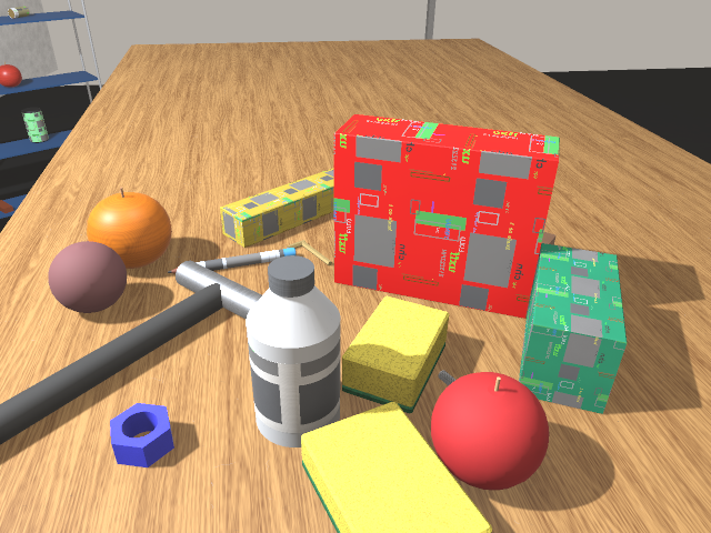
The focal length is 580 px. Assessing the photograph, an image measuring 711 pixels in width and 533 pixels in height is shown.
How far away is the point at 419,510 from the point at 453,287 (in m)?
0.256

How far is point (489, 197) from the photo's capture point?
1.642ft

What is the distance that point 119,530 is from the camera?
359mm

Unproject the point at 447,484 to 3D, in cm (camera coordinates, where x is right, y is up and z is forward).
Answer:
(5.6, -13.4, 35.6)

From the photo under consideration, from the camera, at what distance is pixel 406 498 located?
34.7cm

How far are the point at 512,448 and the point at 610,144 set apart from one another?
766 mm

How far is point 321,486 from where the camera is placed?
367mm

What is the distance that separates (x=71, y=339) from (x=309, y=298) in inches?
10.50

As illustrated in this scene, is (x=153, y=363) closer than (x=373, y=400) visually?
No

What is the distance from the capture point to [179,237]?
675mm

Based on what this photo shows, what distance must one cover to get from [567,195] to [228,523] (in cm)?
62.0

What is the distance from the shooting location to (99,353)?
0.461 metres

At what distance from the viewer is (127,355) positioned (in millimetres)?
472

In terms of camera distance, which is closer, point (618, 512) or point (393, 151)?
point (618, 512)

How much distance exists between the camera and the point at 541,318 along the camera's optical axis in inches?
17.02

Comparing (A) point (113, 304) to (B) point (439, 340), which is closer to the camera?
(B) point (439, 340)

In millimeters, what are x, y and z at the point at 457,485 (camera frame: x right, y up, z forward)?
(62, -135, 355)
